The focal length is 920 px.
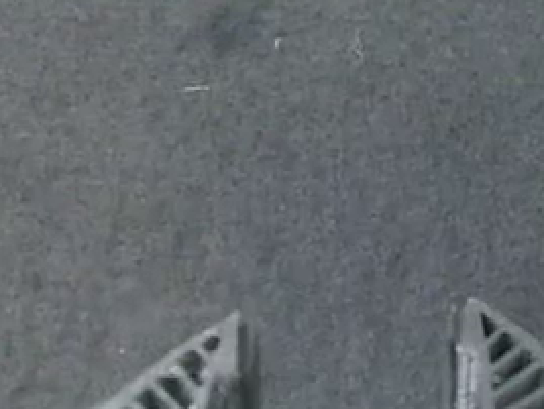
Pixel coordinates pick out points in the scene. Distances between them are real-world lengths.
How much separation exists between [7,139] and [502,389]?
0.171 meters

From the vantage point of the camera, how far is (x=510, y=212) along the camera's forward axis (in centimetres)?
21.0

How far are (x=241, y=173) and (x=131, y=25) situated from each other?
6.0 cm

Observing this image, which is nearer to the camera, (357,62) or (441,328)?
(441,328)

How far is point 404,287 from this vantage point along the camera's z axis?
0.678 feet

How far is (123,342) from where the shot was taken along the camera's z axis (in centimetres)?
21.4

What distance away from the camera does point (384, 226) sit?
0.215 m

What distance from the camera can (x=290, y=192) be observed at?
224 mm

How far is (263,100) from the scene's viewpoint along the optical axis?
0.784ft

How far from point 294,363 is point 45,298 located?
0.207ft

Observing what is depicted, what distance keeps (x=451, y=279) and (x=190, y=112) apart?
0.270ft

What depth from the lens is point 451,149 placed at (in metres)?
0.221

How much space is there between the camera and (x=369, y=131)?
0.749ft

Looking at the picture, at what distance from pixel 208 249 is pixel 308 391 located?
0.044 metres

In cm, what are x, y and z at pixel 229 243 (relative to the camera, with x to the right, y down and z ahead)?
(-1.0, 0.9, 22.1)

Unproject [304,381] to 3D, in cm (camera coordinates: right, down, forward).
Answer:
(0.7, 3.9, 20.1)

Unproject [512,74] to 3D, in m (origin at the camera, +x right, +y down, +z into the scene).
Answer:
(0.060, -0.033, 0.228)

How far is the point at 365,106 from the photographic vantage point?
0.761 ft

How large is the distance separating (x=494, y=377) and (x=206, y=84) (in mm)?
147

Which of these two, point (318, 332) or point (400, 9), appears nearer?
point (318, 332)

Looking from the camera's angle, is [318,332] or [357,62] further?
[357,62]
